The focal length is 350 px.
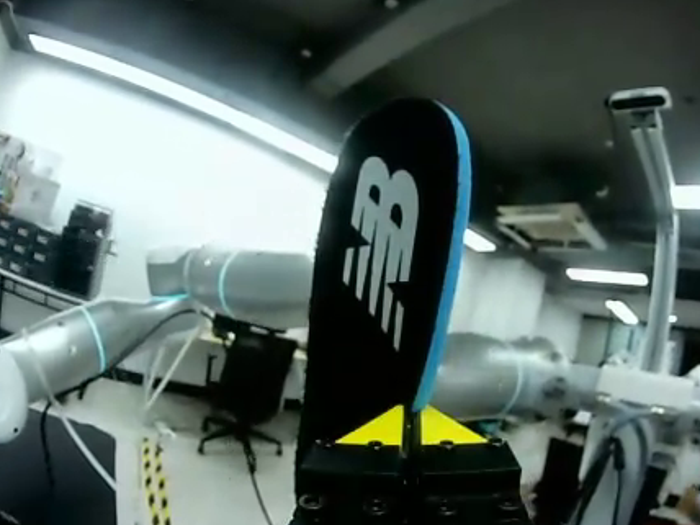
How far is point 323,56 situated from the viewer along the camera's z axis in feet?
8.384

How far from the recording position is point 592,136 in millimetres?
2307

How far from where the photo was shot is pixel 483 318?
4382 mm

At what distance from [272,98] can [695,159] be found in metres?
3.758

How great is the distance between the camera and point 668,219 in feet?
1.366

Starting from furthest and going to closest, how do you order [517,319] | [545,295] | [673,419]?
[545,295] > [517,319] > [673,419]

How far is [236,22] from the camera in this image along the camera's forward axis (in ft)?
7.992

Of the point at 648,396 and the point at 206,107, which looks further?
the point at 206,107

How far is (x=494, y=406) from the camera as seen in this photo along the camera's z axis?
0.405 m

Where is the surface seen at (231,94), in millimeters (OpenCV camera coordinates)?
(-1069, -1420, 2593)

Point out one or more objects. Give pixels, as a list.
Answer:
- insole (383, 270)

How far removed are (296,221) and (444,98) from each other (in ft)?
5.925

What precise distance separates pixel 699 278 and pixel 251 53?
572.9 centimetres

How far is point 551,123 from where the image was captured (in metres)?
2.443

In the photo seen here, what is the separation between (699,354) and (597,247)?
3335 millimetres

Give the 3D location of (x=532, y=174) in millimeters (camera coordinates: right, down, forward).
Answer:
(1914, -983, 3250)

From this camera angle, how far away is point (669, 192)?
0.373 metres

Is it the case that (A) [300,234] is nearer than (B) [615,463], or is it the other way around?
(B) [615,463]
